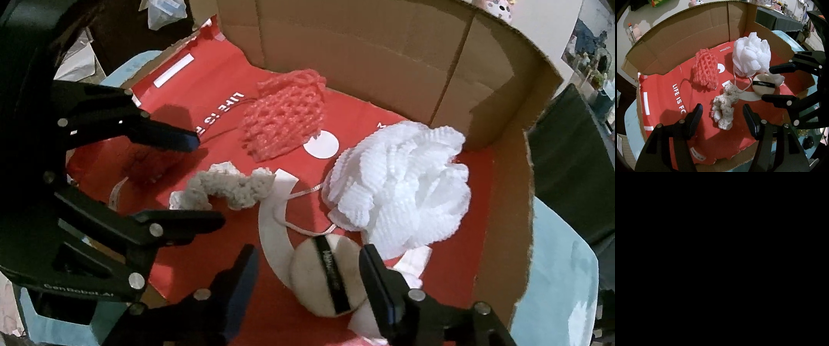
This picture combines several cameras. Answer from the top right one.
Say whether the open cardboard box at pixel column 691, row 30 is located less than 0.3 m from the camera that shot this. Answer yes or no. Yes
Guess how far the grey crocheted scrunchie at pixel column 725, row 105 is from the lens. 0.117 m
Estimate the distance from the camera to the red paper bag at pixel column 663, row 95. 0.164 m
